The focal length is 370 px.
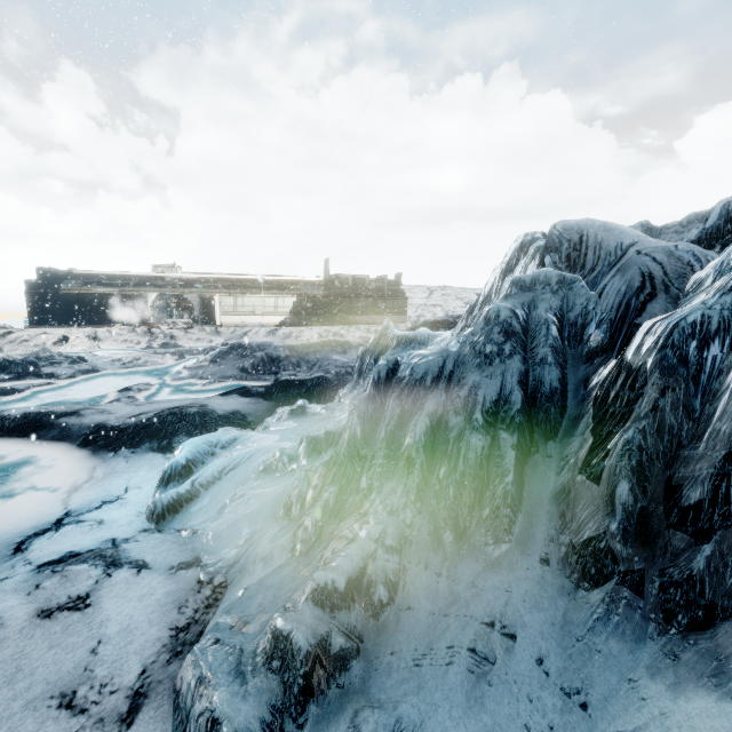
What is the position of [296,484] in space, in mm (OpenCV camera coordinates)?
(-1058, 1809, 5594)

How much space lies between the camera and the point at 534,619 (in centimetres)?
275

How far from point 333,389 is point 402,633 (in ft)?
32.1

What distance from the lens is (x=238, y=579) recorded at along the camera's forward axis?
4770 mm

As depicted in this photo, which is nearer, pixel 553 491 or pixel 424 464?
pixel 553 491

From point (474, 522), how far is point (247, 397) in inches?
422

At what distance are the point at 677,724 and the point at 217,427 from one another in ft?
33.0

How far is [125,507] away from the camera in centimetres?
682

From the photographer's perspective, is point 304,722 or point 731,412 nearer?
point 731,412

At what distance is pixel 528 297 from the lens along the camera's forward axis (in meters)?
4.72

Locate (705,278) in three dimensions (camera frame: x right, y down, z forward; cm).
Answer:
(309, -80, 333)

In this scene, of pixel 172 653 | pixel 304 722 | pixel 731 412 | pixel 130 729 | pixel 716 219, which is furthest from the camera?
pixel 716 219

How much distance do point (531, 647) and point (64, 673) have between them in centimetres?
451

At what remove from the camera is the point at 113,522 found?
6293mm

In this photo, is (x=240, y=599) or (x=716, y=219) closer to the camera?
(x=240, y=599)

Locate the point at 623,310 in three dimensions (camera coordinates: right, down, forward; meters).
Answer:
(2.64, -0.57, 3.74)

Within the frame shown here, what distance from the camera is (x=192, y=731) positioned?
121 inches

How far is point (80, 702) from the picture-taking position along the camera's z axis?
346 cm

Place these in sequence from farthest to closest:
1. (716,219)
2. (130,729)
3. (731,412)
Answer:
(716,219), (130,729), (731,412)

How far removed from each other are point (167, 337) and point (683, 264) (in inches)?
1192

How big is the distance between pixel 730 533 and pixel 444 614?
2039mm

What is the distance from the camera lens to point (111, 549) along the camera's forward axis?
5469 millimetres

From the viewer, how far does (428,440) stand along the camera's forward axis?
151 inches
